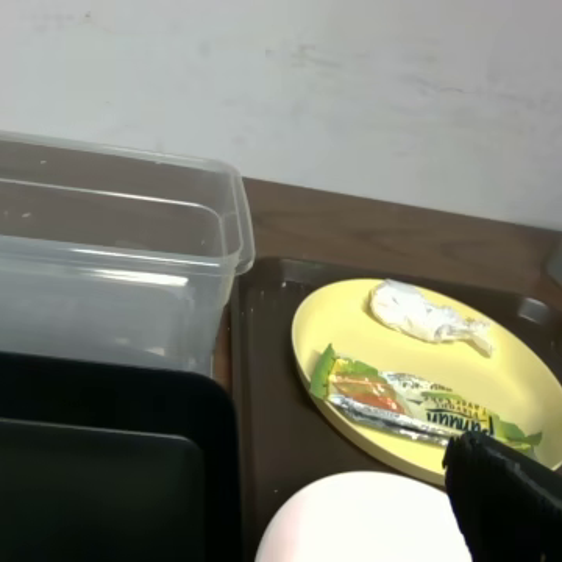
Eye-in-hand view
Q: Checking alignment with the crumpled white scrap: does the arm go left or right? Format: JSON
A: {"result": "right"}
Q: How should I move, left or right, to get my gripper in line with the green-and-orange wrapper? Format: JSON
A: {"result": "right"}
Q: how far do I still have to push forward to be even with the crumpled white scrap
Measure in cm. Format: JSON
A: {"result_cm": 26.4}
Q: Please report the distance between the lens and the green-and-orange wrapper. Measure in cm. Format: JSON
A: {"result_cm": 31.3}
